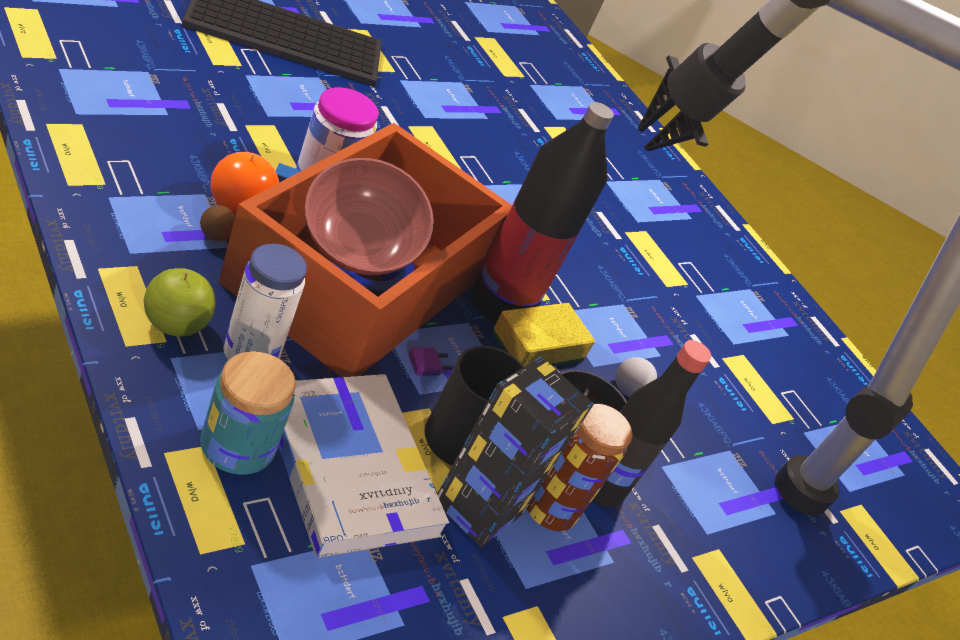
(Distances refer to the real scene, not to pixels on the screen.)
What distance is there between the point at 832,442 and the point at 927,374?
75.61 inches

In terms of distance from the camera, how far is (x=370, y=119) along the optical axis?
52.41 inches

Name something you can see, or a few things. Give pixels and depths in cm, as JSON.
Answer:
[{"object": "ball", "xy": [217, 222], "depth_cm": 123.3}, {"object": "keyboard", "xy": [288, 36], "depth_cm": 162.1}]

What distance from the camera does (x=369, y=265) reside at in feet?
3.914

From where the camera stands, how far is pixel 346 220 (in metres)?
1.213

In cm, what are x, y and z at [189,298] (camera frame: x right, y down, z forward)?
(-30.4, -2.3, 109.3)

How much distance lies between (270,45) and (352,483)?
0.820 metres

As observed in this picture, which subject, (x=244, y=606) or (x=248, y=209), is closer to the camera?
(x=244, y=606)

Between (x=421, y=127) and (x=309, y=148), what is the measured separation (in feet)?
0.954

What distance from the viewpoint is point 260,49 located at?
1.591 meters

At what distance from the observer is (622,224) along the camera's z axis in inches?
63.43

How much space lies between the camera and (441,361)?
4.112 feet

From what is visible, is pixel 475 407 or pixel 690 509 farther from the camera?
pixel 690 509

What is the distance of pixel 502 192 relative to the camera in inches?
61.27

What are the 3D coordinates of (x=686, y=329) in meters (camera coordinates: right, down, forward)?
(0.292, 0.013, 1.476)

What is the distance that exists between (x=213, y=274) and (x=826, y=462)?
0.762 meters

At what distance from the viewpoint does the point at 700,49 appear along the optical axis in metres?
1.196

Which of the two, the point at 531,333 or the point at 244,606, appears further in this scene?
the point at 531,333
